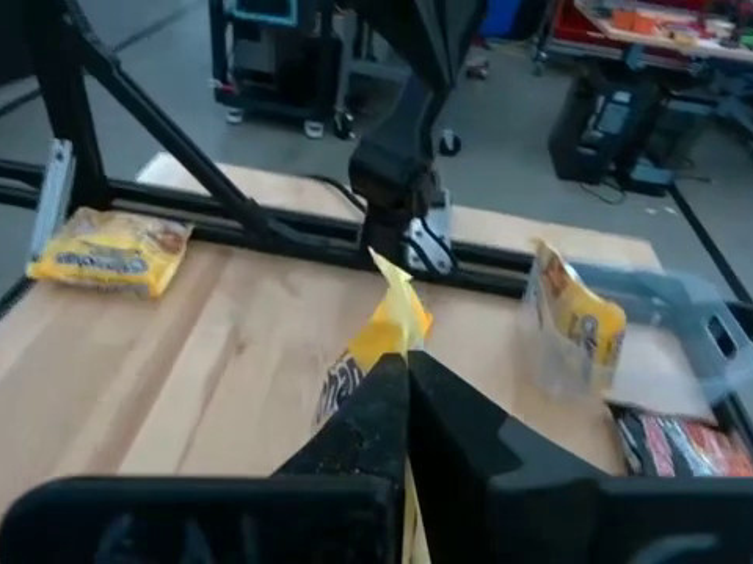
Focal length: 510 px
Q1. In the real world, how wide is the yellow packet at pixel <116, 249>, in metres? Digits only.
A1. 0.140

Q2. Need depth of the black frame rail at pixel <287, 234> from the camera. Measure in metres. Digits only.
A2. 0.609

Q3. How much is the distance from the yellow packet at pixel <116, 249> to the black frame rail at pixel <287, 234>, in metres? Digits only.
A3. 0.190

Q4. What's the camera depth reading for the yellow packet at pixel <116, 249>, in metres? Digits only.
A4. 0.541

